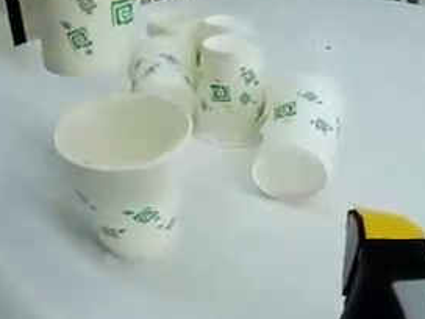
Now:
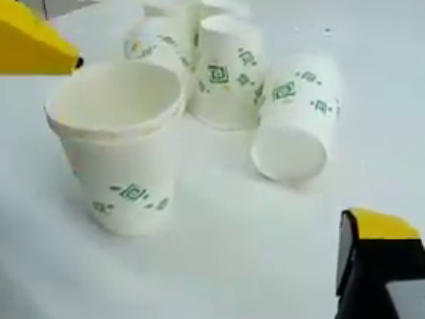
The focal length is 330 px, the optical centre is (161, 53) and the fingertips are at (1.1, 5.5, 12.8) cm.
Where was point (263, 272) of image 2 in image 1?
[265, 287]
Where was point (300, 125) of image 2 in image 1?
[301, 144]
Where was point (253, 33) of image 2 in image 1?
[255, 52]
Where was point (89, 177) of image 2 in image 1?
[98, 202]
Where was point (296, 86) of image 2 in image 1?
[297, 106]
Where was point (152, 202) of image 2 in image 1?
[162, 223]
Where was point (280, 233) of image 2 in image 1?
[281, 249]
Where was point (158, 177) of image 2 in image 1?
[165, 198]
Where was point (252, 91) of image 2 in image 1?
[254, 110]
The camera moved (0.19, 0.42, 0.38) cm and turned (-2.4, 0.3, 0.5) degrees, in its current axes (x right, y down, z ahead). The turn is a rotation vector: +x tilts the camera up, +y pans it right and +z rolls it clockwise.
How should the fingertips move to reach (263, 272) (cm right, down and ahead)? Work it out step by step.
Same point in image 1: (265, 287)
Lens distortion: too large to triangulate
Depth by eye ~ 14.5 cm
Right of the camera ~ 5.6 cm
Down from the camera ~ 11.9 cm
From the fingertips = (right, down, depth) - fingertips = (5.6, 11.9, 14.5) - (1.1, 5.5, 12.8) = (4.5, 6.4, 1.7) cm
Between the fingers? no
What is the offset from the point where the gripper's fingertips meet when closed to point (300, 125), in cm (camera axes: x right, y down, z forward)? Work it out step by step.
Same point in image 1: (301, 144)
Lens distortion: too large to triangulate
Depth by eye ~ 18.6 cm
Right of the camera ~ 8.5 cm
Down from the camera ~ 4.4 cm
From the fingertips = (right, down, depth) - fingertips = (8.5, 4.4, 18.6) - (1.1, 5.5, 12.8) = (7.4, -1.1, 5.8) cm
Between the fingers? no
